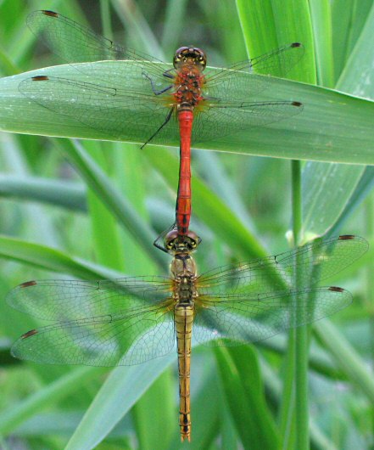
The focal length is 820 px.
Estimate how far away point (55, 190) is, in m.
0.194
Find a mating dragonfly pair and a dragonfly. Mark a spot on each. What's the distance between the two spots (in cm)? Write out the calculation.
Mating dragonfly pair: at (183, 293), depth ~ 15.4 cm
Dragonfly: at (182, 309), depth ~ 15.2 cm
Gap across the image ~ 0.3 cm
Depth gap = 15.4 - 15.2 = 0.2 cm
Total distance = sqrt(gap across the image**2 + depth gap**2) = sqrt(0.3**2 + 0.2**2) = 0.4 cm
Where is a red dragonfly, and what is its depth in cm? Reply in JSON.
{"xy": [157, 94], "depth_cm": 14.3}
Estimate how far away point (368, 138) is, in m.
0.125
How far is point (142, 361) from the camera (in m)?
0.136
